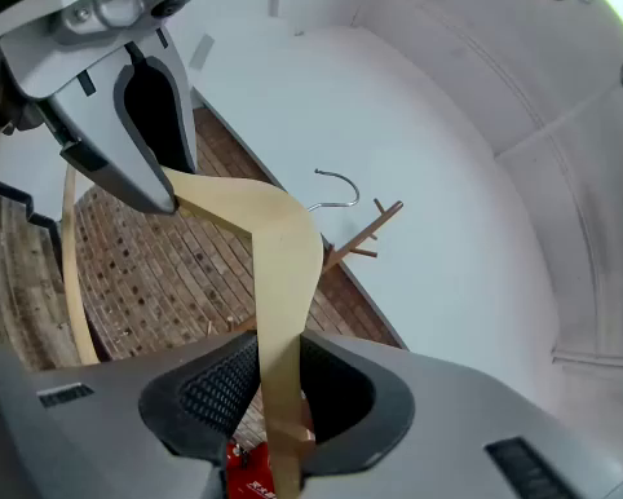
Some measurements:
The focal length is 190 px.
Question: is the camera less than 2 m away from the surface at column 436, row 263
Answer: Yes

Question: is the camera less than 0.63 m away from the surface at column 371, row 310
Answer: No

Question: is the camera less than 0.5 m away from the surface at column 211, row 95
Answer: No

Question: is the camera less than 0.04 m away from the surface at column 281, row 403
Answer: No

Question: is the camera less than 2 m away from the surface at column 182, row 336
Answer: Yes

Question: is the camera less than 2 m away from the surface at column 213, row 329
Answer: Yes

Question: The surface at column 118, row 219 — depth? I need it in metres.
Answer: 0.784 m

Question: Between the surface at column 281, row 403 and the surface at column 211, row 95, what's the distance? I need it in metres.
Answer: 1.367 m

